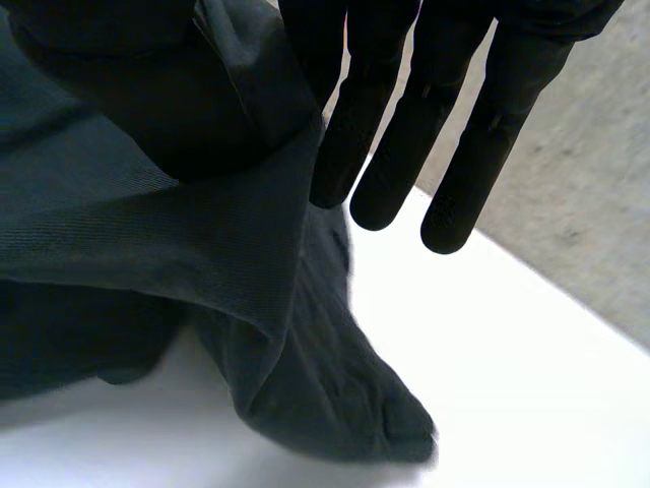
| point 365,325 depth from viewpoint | 33.0 cm. |
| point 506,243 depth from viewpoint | 63.6 cm. |
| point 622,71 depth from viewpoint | 51.1 cm. |
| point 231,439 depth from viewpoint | 21.2 cm. |
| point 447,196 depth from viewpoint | 12.2 cm. |
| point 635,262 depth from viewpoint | 53.4 cm. |
